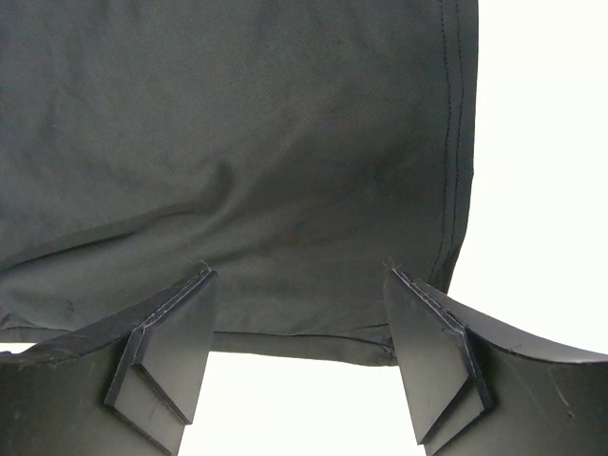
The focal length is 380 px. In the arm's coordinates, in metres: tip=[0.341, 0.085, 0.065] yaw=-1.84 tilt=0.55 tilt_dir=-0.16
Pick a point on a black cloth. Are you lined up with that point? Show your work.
Black cloth: pixel (281, 144)
Going straight down, the gripper lands at: (303, 225)
Offset right in the picture ~ -0.011 m
Offset up in the picture ~ 0.044 m
Picture right, in the arm's axes = (cos(yaw), sin(yaw)) = (cos(-1.84), sin(-1.84)) = (-0.266, -0.964)
Picture up, in the arm's axes = (-sin(yaw), cos(yaw)) = (0.964, -0.266)
Move = offset right * picture right + offset up * picture up = -0.011 * (-0.266, -0.964) + 0.044 * (0.964, -0.266) = (0.045, -0.001) m
Goal = tip + move = (0.341, 0.085) + (0.045, -0.001) = (0.386, 0.084) m
Distance to move = sqrt(0.045**2 + (-0.001)**2) = 0.045 m
Lined up (within 0.02 m)? 0.045 >= 0.02, so no
